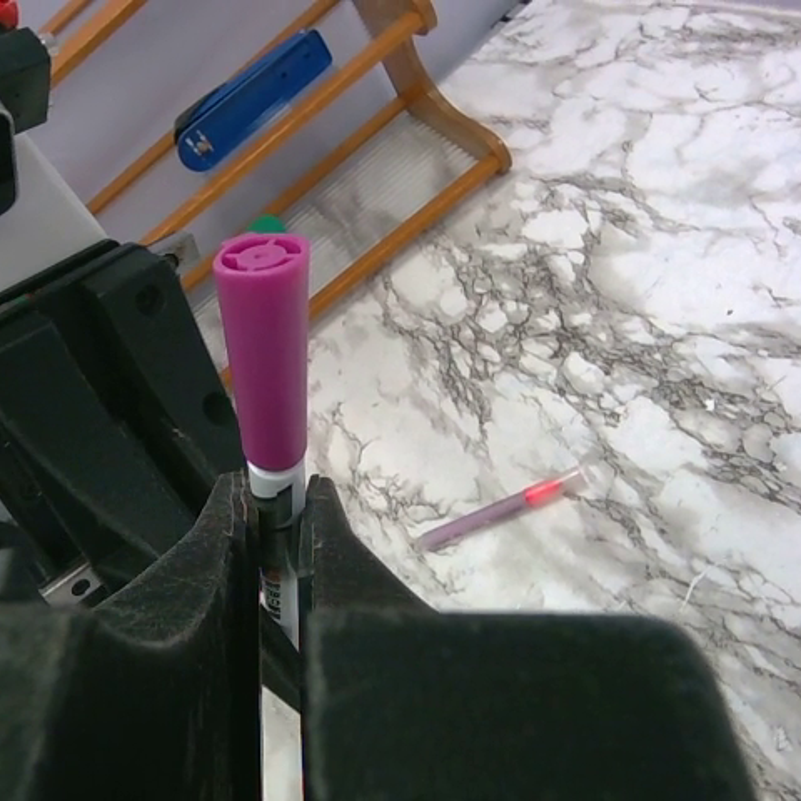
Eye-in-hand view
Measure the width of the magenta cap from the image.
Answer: It's about 12 millimeters across.
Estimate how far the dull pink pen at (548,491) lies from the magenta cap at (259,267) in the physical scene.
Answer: About 396 millimeters, straight-line.
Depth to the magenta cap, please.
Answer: 86 millimeters, roughly.
